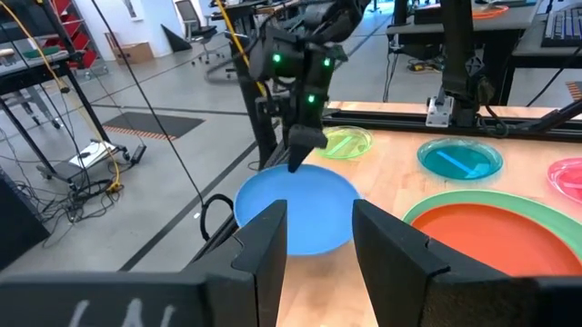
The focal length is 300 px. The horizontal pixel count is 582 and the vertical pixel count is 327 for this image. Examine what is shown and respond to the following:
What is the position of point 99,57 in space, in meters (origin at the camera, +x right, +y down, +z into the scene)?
(-4.000, -2.247, 6.007)

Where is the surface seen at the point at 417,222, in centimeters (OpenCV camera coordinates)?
(20.0, 9.1, 47.2)

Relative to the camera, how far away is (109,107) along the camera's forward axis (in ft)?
14.693

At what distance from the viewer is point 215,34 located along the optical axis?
6.165 meters

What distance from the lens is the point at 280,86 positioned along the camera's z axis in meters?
0.456

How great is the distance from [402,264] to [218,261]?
41 millimetres

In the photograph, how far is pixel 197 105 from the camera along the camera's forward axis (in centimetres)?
394.7

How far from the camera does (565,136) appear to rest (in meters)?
0.607

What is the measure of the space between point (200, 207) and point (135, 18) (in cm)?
575.1

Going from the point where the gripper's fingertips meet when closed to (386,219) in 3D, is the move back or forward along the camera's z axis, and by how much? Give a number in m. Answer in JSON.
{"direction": "back", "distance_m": 0.024}

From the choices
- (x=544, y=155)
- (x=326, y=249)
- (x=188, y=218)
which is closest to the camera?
(x=326, y=249)

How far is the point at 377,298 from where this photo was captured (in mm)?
83

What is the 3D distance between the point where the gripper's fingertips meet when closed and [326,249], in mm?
335

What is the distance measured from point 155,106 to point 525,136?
440.7 centimetres

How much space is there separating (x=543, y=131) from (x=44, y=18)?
3129mm

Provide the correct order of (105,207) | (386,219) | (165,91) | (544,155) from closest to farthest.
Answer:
(386,219), (544,155), (105,207), (165,91)

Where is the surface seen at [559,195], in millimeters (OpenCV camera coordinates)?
(448, 49, 491)

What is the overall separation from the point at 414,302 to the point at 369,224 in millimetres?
26

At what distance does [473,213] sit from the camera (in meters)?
0.476

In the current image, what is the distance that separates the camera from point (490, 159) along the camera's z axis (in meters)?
0.594

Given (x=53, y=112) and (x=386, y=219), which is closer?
(x=386, y=219)

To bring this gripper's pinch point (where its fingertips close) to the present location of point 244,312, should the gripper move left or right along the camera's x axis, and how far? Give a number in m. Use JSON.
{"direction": "left", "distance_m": 0.019}

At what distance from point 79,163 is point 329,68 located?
9.887ft

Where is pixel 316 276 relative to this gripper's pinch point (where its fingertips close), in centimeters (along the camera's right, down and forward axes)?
(2.2, 14.1, 31.7)

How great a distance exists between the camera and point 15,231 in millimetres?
1956

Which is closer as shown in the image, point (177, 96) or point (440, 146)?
point (440, 146)

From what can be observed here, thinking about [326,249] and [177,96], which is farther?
[177,96]
